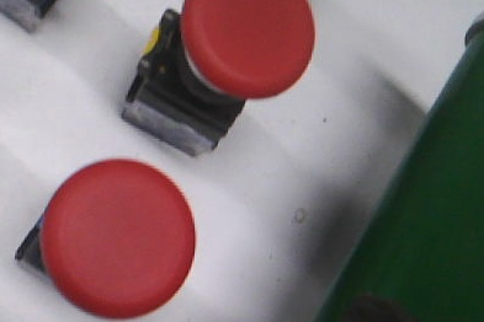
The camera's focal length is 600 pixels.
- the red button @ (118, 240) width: 3.7 cm
